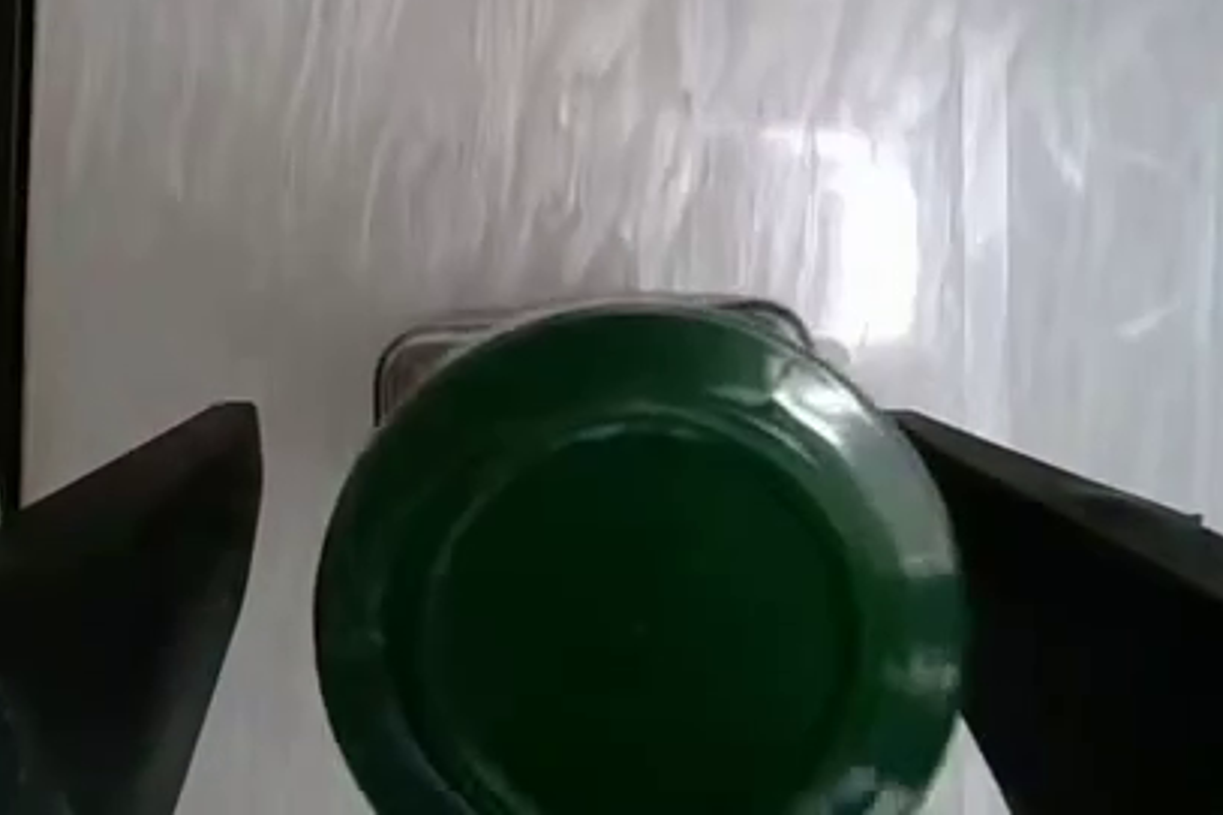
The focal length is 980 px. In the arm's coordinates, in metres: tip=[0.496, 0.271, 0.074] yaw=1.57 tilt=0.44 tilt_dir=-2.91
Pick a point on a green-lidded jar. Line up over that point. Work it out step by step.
Green-lidded jar: pixel (641, 624)
Where the gripper would land: (574, 442)
Gap right in the picture ≈ 0.005 m
Gap up in the picture ≈ -0.007 m
Picture right, in the arm's axes = (cos(yaw), sin(yaw)) = (cos(1.57), sin(1.57)) = (0.001, 1.000)
Picture up, in the arm's axes = (-sin(yaw), cos(yaw)) = (-1.000, 0.001)
Move = gap right × picture right + gap up × picture up = 0.005 × (0.001, 1.000) + (-0.007) × (-1.000, 0.001) = (0.007, 0.005) m
New position = tip + move = (0.496, 0.271) + (0.007, 0.005) = (0.503, 0.276) m
Length of the move = √(0.007² + 0.005²) = 0.009 m
Lined up before the move (within 0.02 m)? 0.009 < 0.02, so yes
